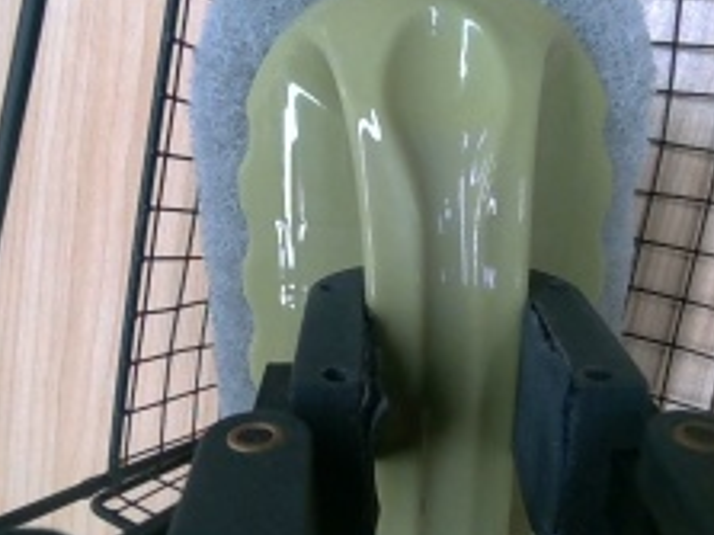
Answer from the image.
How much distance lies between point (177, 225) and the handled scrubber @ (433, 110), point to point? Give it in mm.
Somewhere around 191 mm.
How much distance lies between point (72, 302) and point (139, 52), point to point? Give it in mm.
Somewhere around 107 mm.
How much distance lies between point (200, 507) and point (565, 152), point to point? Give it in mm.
Somewhere around 69 mm.
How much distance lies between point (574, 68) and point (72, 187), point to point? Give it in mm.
Somewhere around 244 mm.
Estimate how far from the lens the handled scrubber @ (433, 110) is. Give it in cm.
The camera is 9.0 cm from the handled scrubber @ (433, 110).
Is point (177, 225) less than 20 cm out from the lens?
No.
